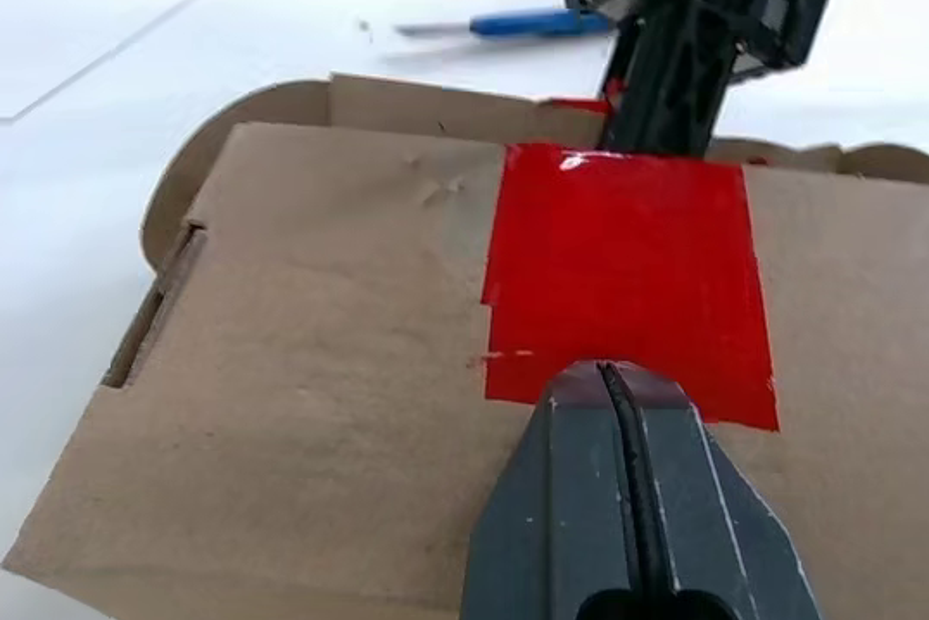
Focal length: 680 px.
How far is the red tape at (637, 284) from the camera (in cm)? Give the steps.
Real span ≈ 4.9 cm
Opposite edges: (485, 268), (761, 298)
Apparent span = sqrt((761 - 485)^2 + (298 - 268)^2) = 278 px
Distance = focal length * real span / apparent span = 680 * 4.9 / 278 = 12.0 cm
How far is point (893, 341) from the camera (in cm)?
11.7
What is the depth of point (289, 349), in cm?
10.8
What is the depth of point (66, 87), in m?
0.28
